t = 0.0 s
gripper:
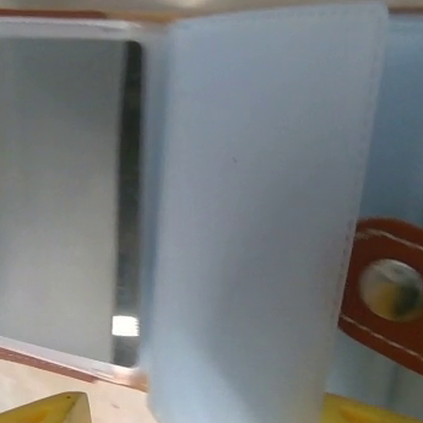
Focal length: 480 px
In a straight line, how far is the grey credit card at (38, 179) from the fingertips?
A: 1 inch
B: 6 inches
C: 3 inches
C: 3 inches
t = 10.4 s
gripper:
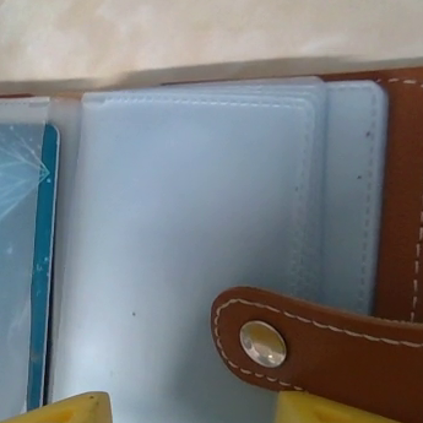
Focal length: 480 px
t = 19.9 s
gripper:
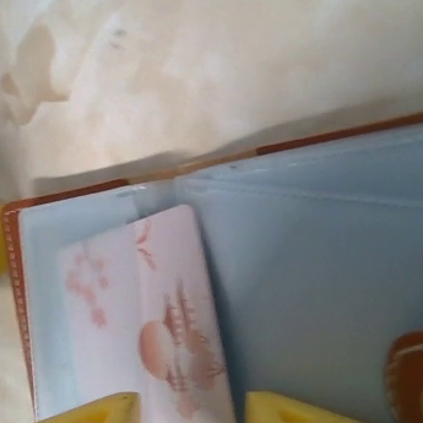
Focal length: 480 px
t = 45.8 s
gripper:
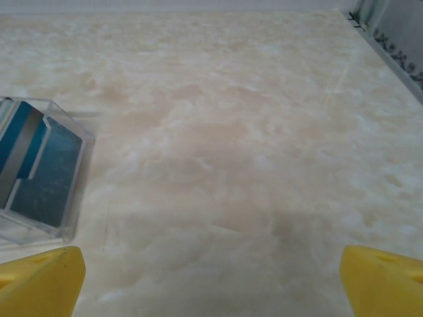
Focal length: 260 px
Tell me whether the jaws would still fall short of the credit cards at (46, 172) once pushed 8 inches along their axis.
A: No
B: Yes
A: No
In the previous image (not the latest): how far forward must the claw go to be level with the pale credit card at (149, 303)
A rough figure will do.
1 inch.
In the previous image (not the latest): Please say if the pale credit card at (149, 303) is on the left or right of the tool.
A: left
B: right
A: left
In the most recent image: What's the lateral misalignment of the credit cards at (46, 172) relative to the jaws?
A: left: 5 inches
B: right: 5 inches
A: left: 5 inches
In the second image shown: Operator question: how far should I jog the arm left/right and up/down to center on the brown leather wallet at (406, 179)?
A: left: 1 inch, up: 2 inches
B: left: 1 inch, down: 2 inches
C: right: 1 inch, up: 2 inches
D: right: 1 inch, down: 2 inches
C: right: 1 inch, up: 2 inches
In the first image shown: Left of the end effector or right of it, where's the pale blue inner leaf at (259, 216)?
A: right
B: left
A: right
